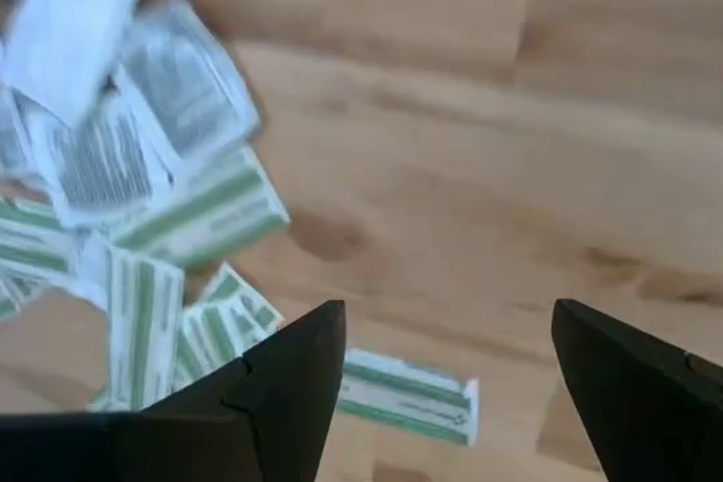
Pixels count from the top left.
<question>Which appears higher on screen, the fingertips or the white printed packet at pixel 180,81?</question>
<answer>In the image, the white printed packet at pixel 180,81 appears higher than the fingertips.</answer>
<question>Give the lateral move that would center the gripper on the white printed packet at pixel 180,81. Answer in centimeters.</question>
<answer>Estimate: 10 centimeters left.</answer>
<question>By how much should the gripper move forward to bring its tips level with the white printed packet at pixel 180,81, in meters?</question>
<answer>The white printed packet at pixel 180,81: 0.08 meters.</answer>
